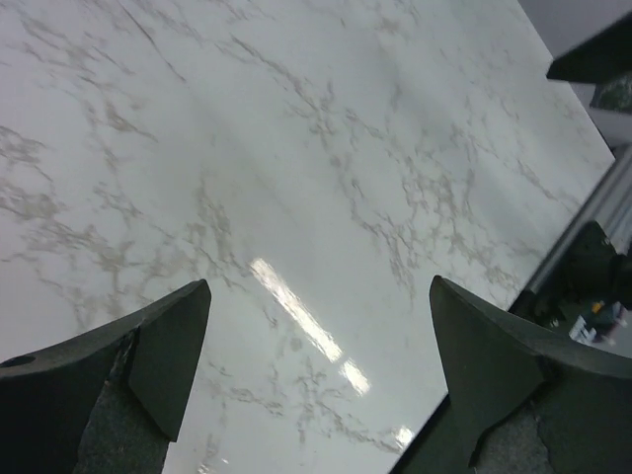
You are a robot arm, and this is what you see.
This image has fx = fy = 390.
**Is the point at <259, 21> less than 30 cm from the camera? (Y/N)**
N.

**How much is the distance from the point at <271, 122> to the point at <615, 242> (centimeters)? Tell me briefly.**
Approximately 56.3 cm.

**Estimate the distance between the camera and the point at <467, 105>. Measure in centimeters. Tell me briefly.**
51.2 cm from the camera.

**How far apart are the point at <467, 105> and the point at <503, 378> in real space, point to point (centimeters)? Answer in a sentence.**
The distance is about 49.6 cm.

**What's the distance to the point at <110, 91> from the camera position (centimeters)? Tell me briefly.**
About 34.0 cm from the camera.

